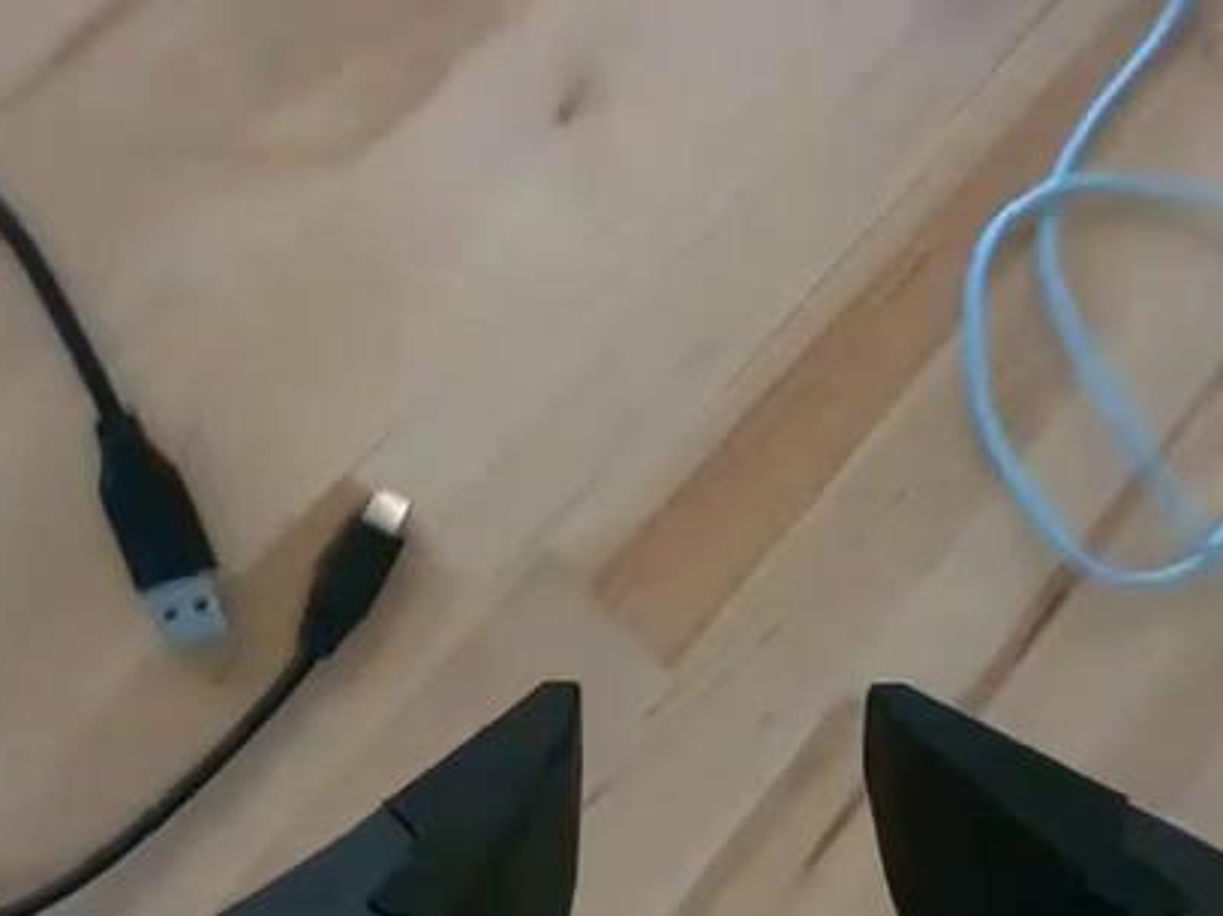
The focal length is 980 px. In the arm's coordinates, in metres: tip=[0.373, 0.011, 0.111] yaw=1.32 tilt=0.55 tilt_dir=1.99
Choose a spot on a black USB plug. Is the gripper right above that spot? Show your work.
Black USB plug: pixel (145, 497)
Going straight down, the gripper lands at: (457, 627)
Error right in the picture ≈ -0.061 m
Error up in the picture ≈ 0.028 m
Picture right, in the arm's axes = (cos(yaw), sin(yaw)) = (cos(1.32), sin(1.32)) = (0.248, 0.969)
Picture up, in the arm's axes = (-sin(yaw), cos(yaw)) = (-0.969, 0.248)
Move = error right × picture right + error up × picture up = -0.061 × (0.248, 0.969) + 0.028 × (-0.969, 0.248) = (-0.042, -0.052) m
Target = tip + move = (0.373, 0.011) + (-0.042, -0.052) = (0.331, -0.041) m
Distance to move = √((-0.042)² + (-0.052)²) = 0.067 m
Lined up (within 0.02 m)? 0.067 ≥ 0.02, so no
